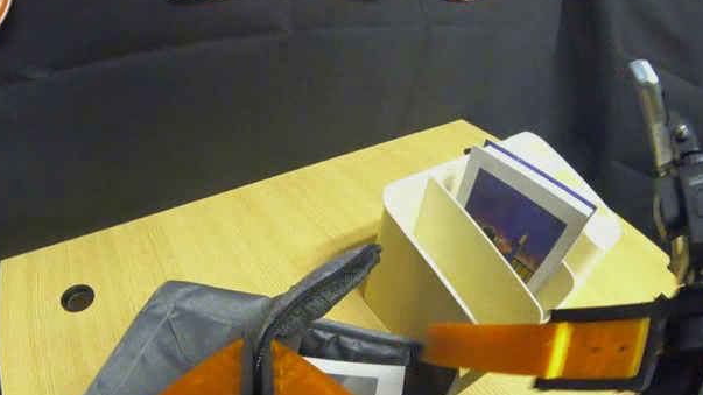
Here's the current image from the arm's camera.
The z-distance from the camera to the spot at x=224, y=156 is 59.9 cm.
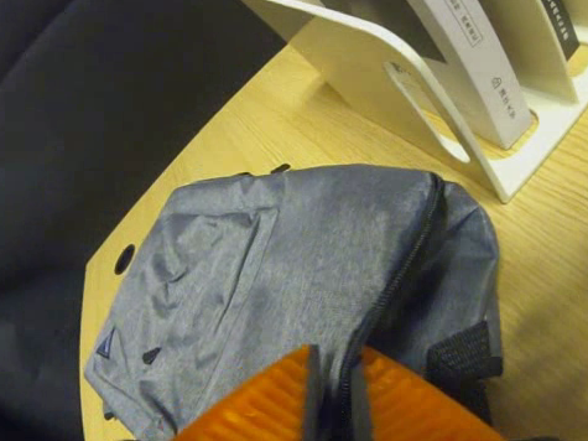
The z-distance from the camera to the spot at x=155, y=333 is 32.7 cm.
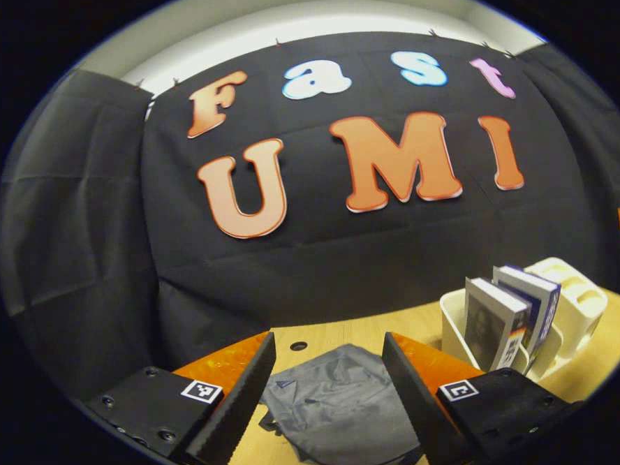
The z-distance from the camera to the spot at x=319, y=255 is 68.6 cm.
